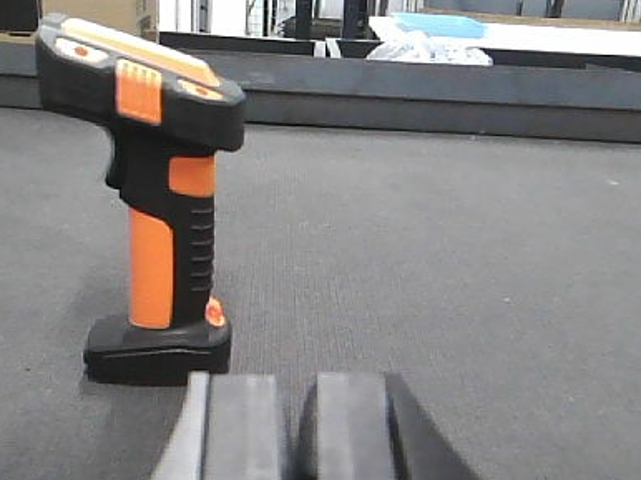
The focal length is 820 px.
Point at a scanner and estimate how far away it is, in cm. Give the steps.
Position in the image: (155, 221)
Opposite edges: (140, 39), (140, 379)
Apparent span = 379 - 39 = 340 px
Physical span ~ 17.6 cm
Distance = focal length * physical span / apparent span = 820 * 17.6 / 340 = 42.4 cm
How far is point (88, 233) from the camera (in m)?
0.632
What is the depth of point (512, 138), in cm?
99.3
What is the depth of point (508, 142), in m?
0.973
